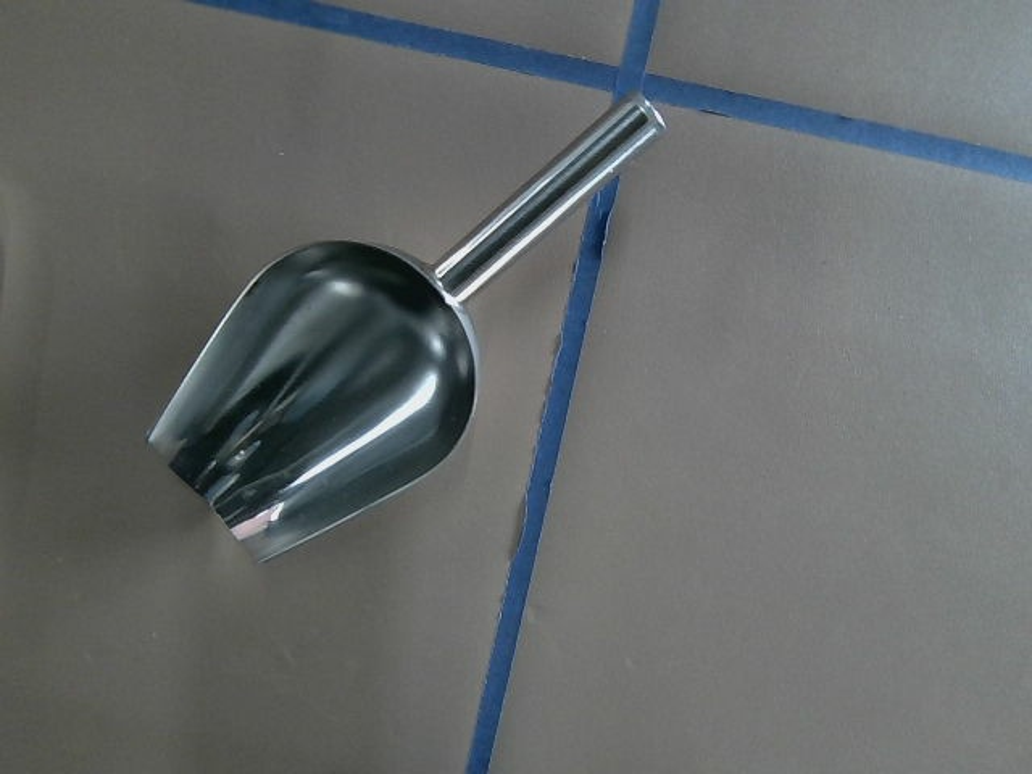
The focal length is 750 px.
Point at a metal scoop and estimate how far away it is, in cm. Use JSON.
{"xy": [328, 394], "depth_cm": 29.2}
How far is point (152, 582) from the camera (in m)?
0.336
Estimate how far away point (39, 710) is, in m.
0.344
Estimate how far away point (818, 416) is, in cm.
32.3
